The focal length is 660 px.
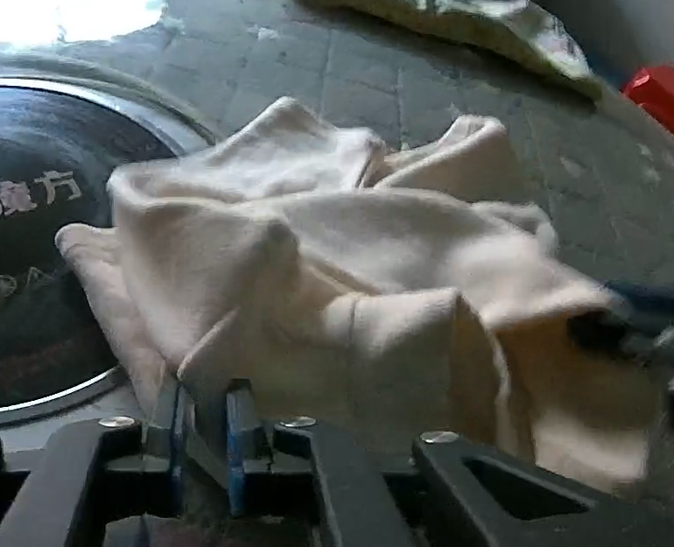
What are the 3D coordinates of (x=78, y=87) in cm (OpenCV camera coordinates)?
(-15.6, -11.5, 36.5)

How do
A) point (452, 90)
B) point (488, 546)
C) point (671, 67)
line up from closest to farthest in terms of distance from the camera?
point (488, 546), point (452, 90), point (671, 67)

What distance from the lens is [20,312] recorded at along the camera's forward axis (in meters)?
0.241

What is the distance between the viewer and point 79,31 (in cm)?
41.3

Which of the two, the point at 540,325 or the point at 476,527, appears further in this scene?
the point at 540,325

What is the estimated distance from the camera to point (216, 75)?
1.361ft

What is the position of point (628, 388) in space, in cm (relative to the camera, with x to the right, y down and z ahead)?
(12.0, 4.6, 24.3)

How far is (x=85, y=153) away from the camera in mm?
324

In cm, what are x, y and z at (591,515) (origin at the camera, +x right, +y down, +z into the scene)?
(3.4, 3.1, 7.6)

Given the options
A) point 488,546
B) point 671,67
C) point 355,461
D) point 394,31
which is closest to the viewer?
point 488,546

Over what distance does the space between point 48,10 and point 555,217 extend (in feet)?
1.289

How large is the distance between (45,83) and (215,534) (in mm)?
292

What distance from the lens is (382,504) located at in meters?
0.082

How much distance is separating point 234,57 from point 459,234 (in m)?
0.249

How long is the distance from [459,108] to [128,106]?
24.6 cm

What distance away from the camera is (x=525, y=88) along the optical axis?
0.548m

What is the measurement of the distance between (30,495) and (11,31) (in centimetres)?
41.7

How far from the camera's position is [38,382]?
223 millimetres

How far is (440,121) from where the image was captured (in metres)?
0.454

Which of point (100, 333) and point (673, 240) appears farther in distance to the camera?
point (673, 240)

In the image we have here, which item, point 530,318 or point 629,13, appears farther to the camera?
point 629,13

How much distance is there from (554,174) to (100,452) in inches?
16.47

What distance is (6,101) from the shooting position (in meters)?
0.336
